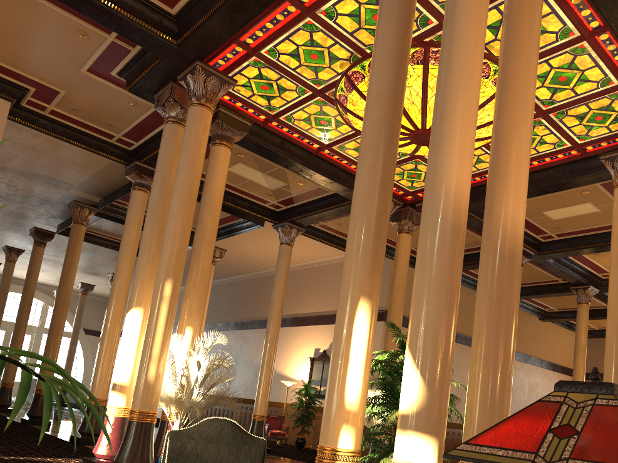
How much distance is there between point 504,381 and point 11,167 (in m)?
14.3

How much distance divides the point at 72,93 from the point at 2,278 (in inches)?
536

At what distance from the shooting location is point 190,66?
854 cm

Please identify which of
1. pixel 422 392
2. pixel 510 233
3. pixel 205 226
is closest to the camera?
pixel 422 392

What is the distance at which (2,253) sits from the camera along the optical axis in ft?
81.8

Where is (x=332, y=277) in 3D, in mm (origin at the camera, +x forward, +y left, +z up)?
(18200, -788, -1527)

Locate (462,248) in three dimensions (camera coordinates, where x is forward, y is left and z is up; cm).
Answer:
(400, -114, -12)

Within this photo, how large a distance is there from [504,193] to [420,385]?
1.92 metres

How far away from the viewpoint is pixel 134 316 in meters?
8.14

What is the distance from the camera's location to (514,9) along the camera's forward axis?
5249mm

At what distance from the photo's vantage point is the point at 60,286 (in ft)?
48.5

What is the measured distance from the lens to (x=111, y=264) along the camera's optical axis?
79.7ft

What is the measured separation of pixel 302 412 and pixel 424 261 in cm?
1438

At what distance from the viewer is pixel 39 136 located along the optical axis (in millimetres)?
12822

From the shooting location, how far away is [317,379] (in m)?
17.0

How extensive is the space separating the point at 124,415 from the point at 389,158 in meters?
5.44

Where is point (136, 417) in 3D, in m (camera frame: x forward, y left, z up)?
(7.07, 2.25, -2.44)

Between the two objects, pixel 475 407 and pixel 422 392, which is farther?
pixel 475 407

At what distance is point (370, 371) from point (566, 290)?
1486cm

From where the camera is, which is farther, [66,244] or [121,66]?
[66,244]

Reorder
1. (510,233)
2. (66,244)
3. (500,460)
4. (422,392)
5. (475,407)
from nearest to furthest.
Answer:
(500,460)
(422,392)
(475,407)
(510,233)
(66,244)

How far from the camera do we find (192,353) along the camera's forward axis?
7615mm

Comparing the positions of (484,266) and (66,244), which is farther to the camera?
(66,244)
